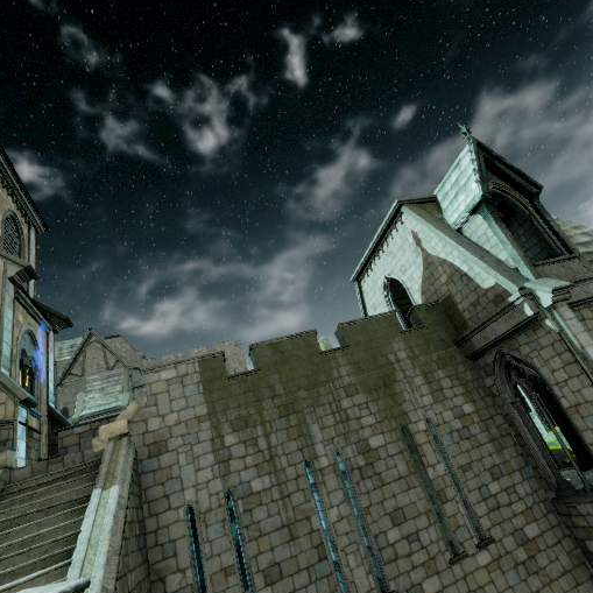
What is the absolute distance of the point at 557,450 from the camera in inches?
801

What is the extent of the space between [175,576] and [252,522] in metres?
1.98

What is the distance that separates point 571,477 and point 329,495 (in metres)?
13.3

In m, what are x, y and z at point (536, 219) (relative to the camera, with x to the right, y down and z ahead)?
(8.72, -2.80, 12.91)

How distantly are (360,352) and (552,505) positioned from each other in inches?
291

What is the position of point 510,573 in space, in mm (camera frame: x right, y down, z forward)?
(5891, 7536, 10351)

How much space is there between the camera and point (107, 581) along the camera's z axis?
619cm

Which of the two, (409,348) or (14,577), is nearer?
(14,577)

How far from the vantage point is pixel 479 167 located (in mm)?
12823

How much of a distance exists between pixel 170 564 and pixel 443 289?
39.0 ft

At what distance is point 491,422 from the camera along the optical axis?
12473 millimetres

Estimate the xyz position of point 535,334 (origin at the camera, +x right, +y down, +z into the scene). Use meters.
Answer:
(7.14, 1.13, 10.82)

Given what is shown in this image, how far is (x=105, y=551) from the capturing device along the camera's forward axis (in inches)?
260

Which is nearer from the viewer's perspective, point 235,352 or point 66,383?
point 66,383

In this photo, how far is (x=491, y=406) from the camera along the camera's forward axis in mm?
12758

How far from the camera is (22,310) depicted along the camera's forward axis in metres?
14.5

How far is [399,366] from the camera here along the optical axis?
12872 millimetres

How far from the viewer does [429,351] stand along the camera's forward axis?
13.4m

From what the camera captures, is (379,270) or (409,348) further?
(379,270)

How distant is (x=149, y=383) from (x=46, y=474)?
2989 mm

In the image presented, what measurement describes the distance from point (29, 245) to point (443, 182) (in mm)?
19512

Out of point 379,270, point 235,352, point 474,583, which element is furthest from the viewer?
point 235,352

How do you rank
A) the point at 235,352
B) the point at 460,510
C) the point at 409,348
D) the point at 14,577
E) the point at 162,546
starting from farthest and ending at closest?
the point at 235,352, the point at 409,348, the point at 460,510, the point at 162,546, the point at 14,577
